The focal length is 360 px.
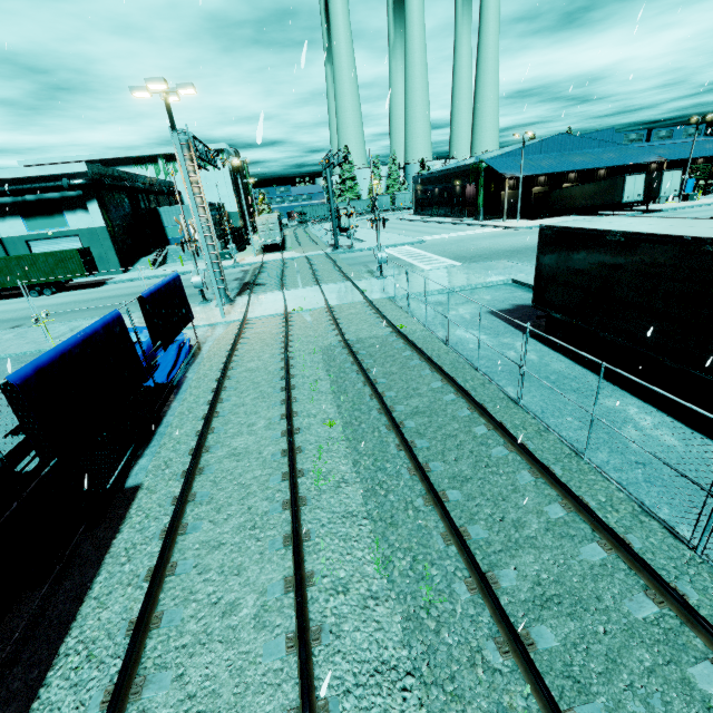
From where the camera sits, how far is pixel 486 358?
37.8ft

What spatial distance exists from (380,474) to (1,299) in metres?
43.0

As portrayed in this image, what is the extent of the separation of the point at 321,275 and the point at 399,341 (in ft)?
51.3

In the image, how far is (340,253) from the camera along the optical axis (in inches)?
1480

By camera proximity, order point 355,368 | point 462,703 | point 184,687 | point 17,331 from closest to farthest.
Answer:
point 462,703, point 184,687, point 355,368, point 17,331

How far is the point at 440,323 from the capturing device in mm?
14875

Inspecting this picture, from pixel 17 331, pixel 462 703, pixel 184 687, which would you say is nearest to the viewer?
pixel 462 703

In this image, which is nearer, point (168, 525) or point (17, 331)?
point (168, 525)

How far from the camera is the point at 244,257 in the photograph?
40.8 meters

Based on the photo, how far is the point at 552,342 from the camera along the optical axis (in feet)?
40.3

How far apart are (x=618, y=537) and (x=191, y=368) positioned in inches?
511

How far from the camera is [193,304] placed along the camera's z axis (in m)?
22.0

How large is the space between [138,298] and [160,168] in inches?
2520

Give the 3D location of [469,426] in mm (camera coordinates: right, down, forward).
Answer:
(2572, 1584, 8109)

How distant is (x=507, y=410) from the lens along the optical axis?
28.1ft

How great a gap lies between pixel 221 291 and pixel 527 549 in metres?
19.7

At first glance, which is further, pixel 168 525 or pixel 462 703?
pixel 168 525

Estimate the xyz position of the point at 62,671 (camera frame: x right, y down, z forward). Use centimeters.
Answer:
(-370, 397, 450)

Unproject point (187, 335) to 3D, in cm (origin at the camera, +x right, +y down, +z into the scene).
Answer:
(-767, -94, 1620)

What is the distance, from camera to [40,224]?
36094 mm

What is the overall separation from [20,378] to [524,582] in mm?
8038

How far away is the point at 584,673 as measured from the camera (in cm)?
390

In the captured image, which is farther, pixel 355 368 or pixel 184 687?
pixel 355 368
